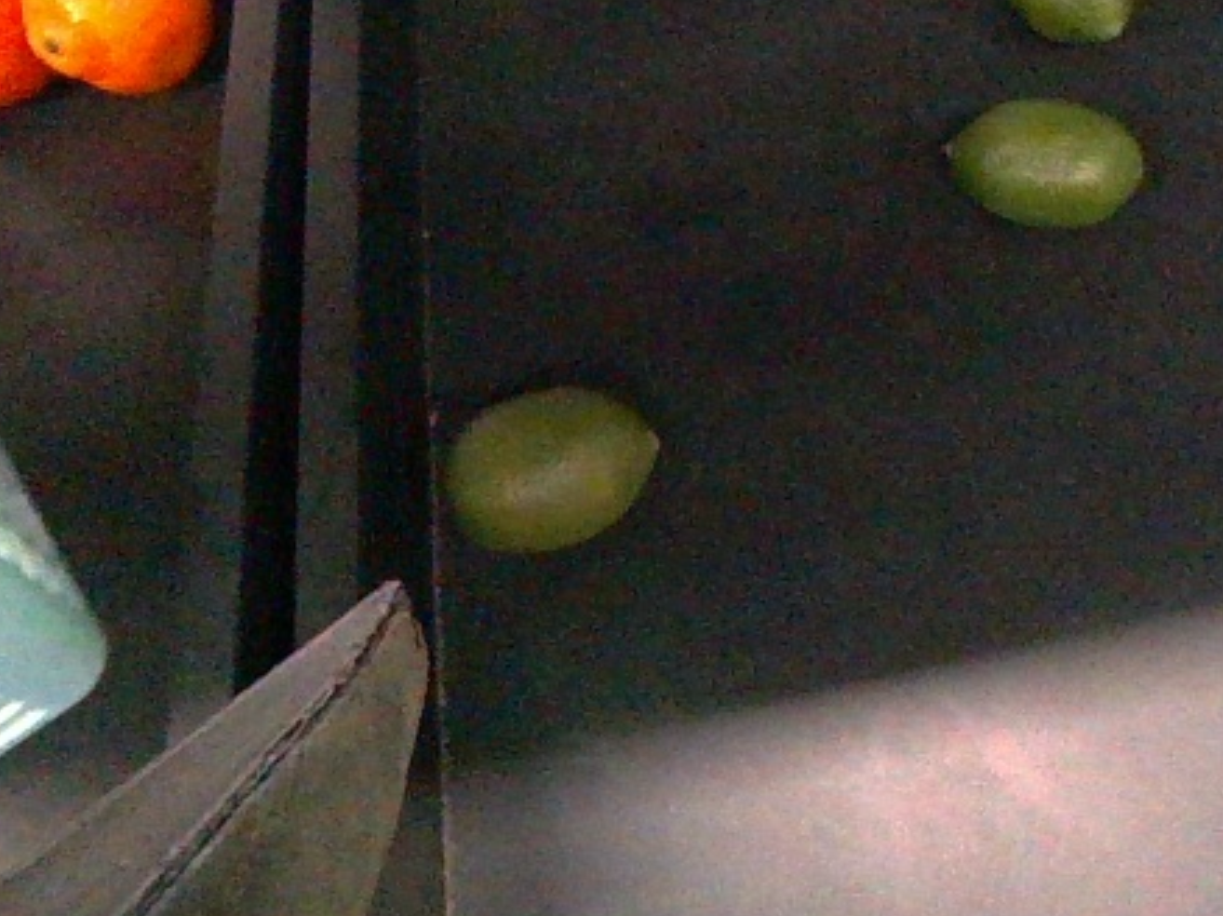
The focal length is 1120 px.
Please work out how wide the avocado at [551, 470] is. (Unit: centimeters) 8.5 centimeters
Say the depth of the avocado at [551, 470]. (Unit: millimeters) 426 millimeters
